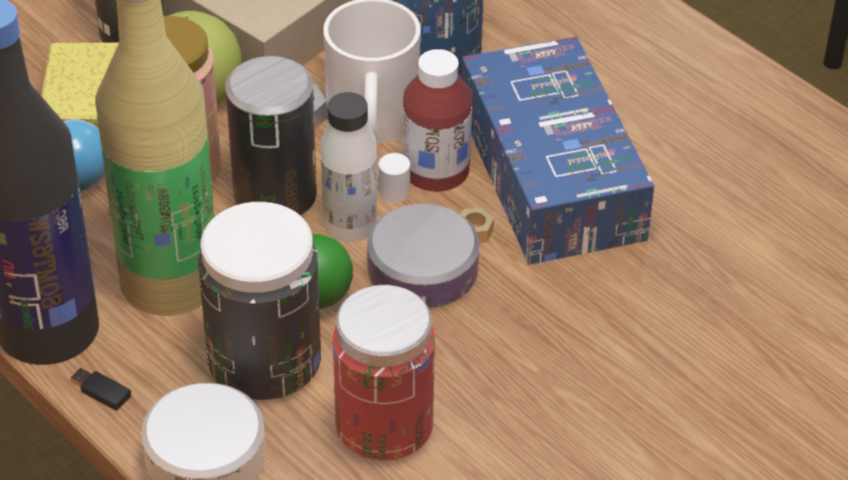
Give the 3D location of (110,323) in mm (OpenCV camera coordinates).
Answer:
(-235, 62, 1570)

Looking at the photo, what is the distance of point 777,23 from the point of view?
3.219 meters

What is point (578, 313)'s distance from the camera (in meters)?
1.582

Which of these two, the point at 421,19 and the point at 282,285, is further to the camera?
the point at 421,19

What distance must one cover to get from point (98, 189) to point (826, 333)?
58.0cm

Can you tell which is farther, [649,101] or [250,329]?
[649,101]

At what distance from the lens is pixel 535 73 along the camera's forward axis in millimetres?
1680

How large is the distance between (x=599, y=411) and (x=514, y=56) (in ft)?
1.083

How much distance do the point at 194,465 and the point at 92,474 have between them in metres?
1.199

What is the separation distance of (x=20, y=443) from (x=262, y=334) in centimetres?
124.8

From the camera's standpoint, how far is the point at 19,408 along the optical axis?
8.759 ft

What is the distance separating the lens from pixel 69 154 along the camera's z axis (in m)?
1.430

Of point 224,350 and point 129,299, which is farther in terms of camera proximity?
point 129,299

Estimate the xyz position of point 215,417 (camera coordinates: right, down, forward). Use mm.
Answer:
(-145, 124, 1462)

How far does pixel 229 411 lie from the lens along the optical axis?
1.466 metres

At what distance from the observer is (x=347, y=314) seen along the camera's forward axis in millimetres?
1422

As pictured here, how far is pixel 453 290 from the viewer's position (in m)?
1.573
